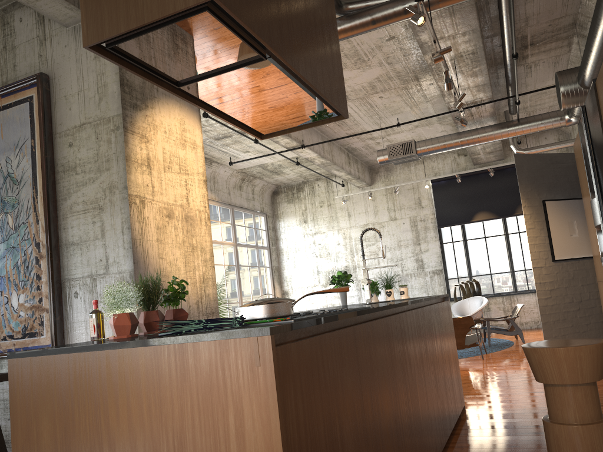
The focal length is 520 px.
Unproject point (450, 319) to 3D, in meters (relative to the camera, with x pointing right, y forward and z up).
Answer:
(1.59, 5.55, -0.82)

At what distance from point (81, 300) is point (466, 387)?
4879 mm

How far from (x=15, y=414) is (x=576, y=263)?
24.6ft

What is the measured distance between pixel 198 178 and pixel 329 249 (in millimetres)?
10032

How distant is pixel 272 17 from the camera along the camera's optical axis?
2482 mm

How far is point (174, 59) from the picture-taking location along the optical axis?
2.45 meters

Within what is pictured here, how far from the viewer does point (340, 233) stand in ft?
53.3

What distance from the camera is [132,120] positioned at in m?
5.60

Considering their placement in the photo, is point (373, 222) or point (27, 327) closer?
point (27, 327)

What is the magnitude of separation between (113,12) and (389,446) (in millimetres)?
2474

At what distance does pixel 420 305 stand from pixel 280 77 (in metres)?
2.41

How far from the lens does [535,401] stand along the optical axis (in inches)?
224

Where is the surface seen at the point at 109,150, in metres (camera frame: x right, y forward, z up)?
(-2.02, 5.50, 0.98)

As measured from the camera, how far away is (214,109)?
10.3ft

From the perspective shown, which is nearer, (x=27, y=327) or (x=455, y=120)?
(x=27, y=327)

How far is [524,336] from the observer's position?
1229 centimetres

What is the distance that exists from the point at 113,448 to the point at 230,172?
1304 cm

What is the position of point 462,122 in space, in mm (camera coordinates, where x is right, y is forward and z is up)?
(2314, 7500, 1736)

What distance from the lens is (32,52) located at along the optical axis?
19.9 ft

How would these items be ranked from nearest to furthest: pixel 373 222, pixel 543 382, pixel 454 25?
pixel 543 382 < pixel 454 25 < pixel 373 222

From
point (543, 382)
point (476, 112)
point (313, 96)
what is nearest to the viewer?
point (543, 382)

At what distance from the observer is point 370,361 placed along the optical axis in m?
2.70

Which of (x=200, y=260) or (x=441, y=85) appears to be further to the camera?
(x=441, y=85)
